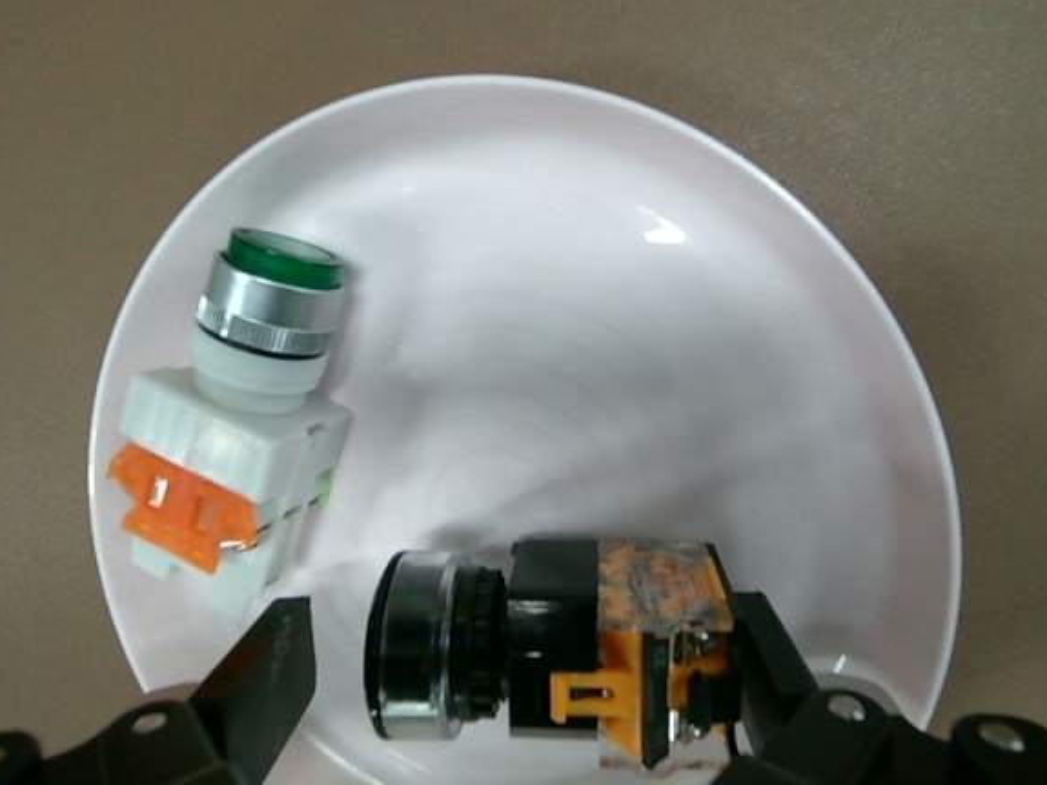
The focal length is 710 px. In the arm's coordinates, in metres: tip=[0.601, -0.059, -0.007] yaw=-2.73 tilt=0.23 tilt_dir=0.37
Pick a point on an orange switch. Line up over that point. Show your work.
Orange switch: at (543, 642)
Where the gripper would land: (520, 607)
Gap right in the picture ≈ 0.015 m
Gap up in the picture ≈ 0.011 m, after correcting for the viewing angle (in raw pixels, the point is below the landing spot)
Picture right, in the arm's axes = (cos(yaw), sin(yaw)) = (cos(-2.73), sin(-2.73)) = (-0.916, -0.400)
Picture up, in the arm's axes = (-sin(yaw), cos(yaw)) = (0.400, -0.916)
Move = gap right * picture right + gap up * picture up = 0.015 * (-0.916, -0.400) + 0.011 * (0.400, -0.916) = (-0.009, -0.016) m
Goal = tip + move = (0.601, -0.059) + (-0.009, -0.016) = (0.592, -0.075) m
Distance to move = sqrt((-0.009)^2 + (-0.016)^2) = 0.018 m
Lined up before the move (within 0.02 m)? 0.018 < 0.02, so yes
